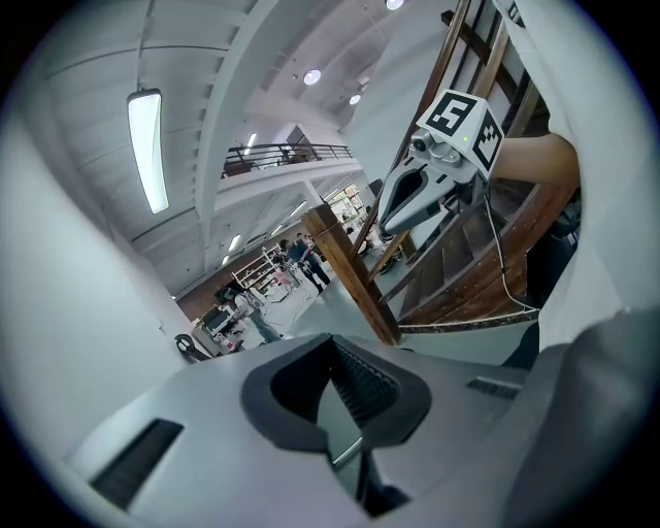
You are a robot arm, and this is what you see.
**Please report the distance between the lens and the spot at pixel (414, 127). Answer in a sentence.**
The depth of the spot at pixel (414, 127) is 46.6 cm.

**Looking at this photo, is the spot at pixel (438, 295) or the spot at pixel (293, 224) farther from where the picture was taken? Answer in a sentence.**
Of the spot at pixel (438, 295) and the spot at pixel (293, 224), the camera is farther from the spot at pixel (293, 224).

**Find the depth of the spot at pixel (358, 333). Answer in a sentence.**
In this image, the depth of the spot at pixel (358, 333) is roughly 160.9 cm.

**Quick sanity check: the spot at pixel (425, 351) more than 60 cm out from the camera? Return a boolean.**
true

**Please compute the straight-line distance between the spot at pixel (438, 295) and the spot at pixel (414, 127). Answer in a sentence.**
Measured in 3D, the distance from the spot at pixel (438, 295) to the spot at pixel (414, 127) is 96.7 cm.

